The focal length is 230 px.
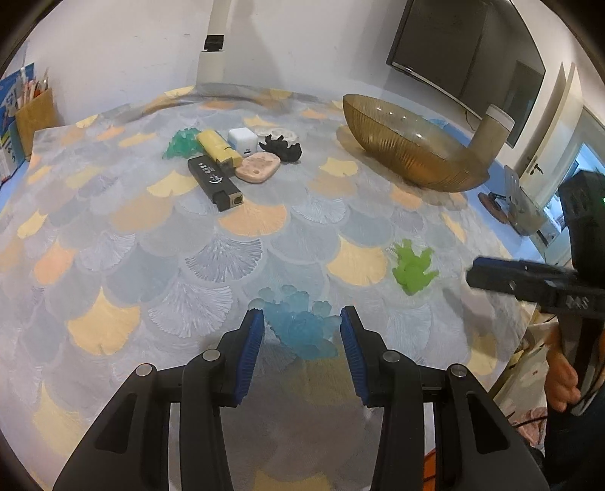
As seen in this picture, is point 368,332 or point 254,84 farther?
point 254,84

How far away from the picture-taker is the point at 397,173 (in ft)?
0.94

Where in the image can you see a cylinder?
[491,132]

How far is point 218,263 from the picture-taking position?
149 mm

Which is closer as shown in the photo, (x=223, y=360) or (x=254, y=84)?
(x=223, y=360)

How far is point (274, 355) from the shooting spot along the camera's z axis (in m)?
0.12

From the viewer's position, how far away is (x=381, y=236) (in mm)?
204

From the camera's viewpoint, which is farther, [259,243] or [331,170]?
[331,170]

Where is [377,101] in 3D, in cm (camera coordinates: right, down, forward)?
(14.5, -28.0, 35.2)

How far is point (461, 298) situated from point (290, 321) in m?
0.17

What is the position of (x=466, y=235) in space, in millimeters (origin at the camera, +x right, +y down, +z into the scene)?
(221, -21, 251)

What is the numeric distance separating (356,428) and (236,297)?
0.10m

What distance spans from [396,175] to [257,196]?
0.678ft

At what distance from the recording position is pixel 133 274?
0.13 metres

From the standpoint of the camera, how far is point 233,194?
18.0 centimetres

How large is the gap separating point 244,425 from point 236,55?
1.731 feet

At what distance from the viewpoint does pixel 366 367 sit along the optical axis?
69 mm

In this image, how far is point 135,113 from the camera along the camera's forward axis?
257mm
